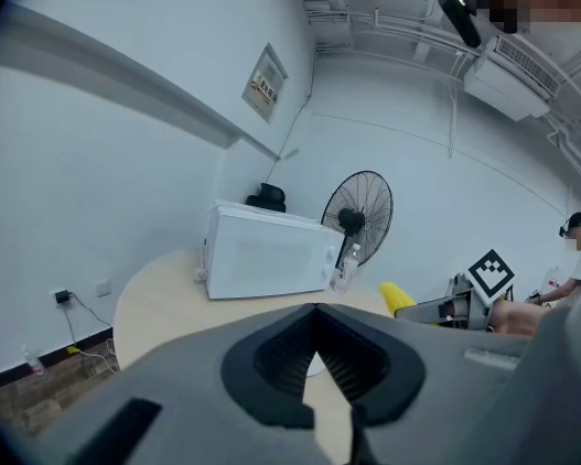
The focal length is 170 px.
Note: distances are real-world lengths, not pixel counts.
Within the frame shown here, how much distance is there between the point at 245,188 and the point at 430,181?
186.6 cm

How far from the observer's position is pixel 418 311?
0.192 metres

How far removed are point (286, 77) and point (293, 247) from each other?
1727 mm

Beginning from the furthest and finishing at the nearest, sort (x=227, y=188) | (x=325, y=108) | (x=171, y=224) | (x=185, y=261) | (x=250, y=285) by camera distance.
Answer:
1. (x=325, y=108)
2. (x=227, y=188)
3. (x=171, y=224)
4. (x=185, y=261)
5. (x=250, y=285)

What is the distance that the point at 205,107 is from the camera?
80.6 centimetres

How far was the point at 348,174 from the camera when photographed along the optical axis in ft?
5.257

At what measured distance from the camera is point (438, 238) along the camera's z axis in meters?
1.331

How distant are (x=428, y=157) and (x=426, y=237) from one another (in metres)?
0.861

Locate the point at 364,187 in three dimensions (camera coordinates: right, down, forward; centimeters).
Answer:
(54.7, -33.4, 113.3)

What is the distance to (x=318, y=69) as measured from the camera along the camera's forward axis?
1561 mm

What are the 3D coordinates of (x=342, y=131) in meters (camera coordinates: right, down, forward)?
(0.547, -1.110, 1.579)

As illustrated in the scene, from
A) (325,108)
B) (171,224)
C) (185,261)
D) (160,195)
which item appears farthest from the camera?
(325,108)

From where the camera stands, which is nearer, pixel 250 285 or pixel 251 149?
pixel 250 285

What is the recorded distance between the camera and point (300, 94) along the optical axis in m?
1.566

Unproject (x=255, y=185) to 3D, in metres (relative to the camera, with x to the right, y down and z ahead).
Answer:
(-0.354, -0.461, 1.608)

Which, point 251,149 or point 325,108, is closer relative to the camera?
point 251,149

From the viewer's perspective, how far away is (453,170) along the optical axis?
119.6 cm

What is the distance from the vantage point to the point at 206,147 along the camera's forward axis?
1070mm

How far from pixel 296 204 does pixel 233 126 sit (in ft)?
3.317

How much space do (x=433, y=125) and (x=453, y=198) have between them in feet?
2.813

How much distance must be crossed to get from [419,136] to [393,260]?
54.66 inches

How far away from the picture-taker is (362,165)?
5.070ft

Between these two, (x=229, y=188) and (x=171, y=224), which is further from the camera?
(x=229, y=188)
